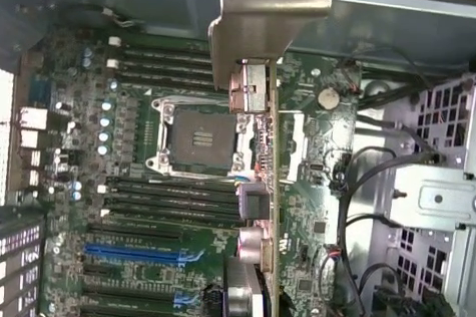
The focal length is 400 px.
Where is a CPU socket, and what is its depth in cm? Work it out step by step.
Position in the image: (202, 139)
Edge pixels: (158, 134), (249, 144)
Size in the image = √((249 - 158)² + (144 - 134)²) = 92 px
Actual size ≈ 8.5 cm
Depth = focal length · actual size / size in the image = 400 · 8.5 / 92 = 37.0 cm
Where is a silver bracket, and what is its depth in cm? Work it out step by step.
Position in the image: (434, 197)
Edge pixels: (444, 230), (451, 169)
Size in the image = √((451 - 444)² + (230 - 169)²) = 61 px
Actual size ≈ 4.7 cm
Depth = focal length · actual size / size in the image = 400 · 4.7 / 61 = 30.8 cm
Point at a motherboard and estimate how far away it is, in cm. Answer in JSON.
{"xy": [142, 154], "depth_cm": 37.3}
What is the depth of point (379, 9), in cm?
23.3
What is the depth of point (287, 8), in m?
0.09
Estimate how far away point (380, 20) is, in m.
0.26
